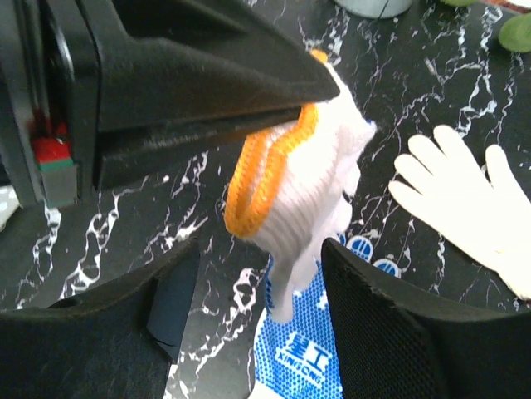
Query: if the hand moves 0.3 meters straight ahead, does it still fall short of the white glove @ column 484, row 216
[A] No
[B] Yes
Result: [A]
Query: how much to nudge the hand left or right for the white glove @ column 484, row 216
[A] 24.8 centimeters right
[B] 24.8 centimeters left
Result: [A]
